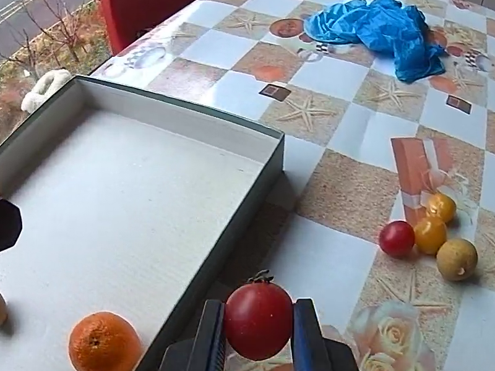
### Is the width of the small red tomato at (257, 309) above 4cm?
no

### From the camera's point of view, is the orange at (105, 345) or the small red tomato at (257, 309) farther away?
the orange

